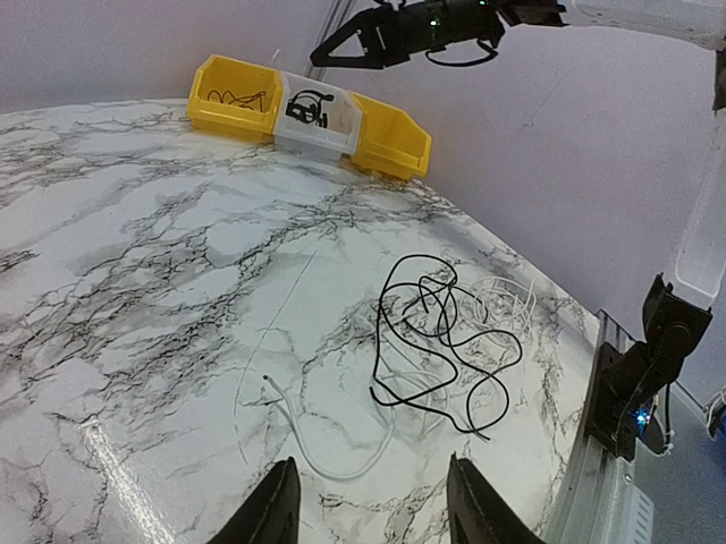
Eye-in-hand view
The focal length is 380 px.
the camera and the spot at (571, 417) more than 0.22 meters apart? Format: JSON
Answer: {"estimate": true}
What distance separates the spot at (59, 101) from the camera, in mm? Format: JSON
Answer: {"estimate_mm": 386}
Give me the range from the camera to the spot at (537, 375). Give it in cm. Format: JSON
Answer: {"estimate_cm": 34.1}
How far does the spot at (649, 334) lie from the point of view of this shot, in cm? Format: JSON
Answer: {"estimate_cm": 31.0}
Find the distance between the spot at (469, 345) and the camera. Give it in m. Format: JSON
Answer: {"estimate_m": 0.336}
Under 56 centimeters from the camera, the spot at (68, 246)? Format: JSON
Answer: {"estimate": true}
